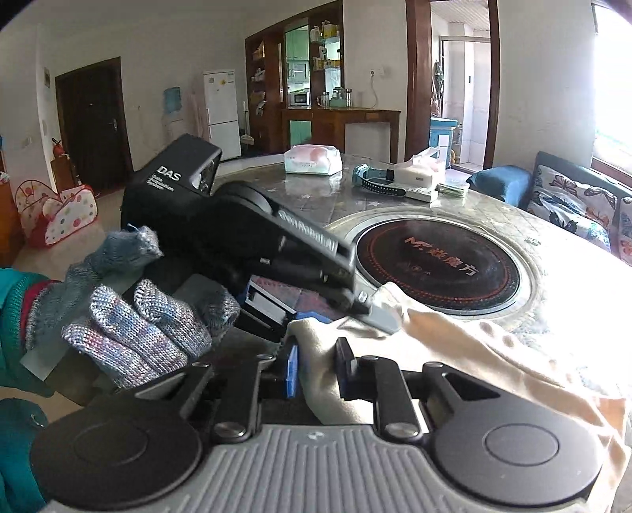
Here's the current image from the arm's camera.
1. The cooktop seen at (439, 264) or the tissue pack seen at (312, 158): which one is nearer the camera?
The cooktop is in front.
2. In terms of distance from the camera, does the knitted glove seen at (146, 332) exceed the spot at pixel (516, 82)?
No
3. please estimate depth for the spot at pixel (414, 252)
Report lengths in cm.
It's 36.8 cm away.
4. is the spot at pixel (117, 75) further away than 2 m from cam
Yes
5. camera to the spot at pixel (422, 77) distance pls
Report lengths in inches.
The spot at pixel (422, 77) sits about 79.1 in away.
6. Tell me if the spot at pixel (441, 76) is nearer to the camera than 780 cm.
Yes
